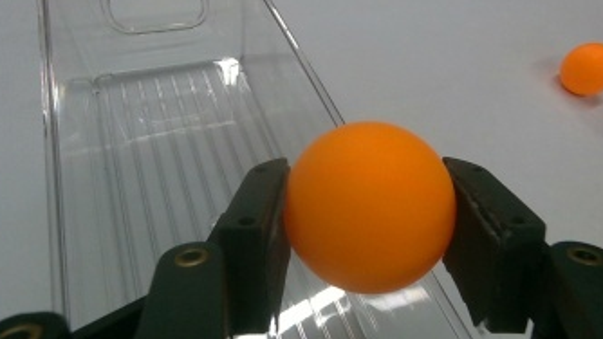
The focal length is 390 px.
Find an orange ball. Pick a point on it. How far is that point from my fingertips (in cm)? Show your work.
Where the fingertips would meet: pixel (362, 188), depth ≈ 11.2 cm
Orange ball: pixel (591, 65), depth ≈ 28.9 cm
Forward = object depth - fingertip depth = 28.9 - 11.2 = 17.7 cm
Right of the fingertips ≈ 18.7 cm
Down from the fingertips ≈ -8.1 cm
Straight-line distance = √(forward² + right² + down²) = √(17.7² + 18.7² + (-8.1)²) = 27.0 cm
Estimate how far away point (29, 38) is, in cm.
25.0
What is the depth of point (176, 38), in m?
0.252
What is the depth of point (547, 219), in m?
0.230
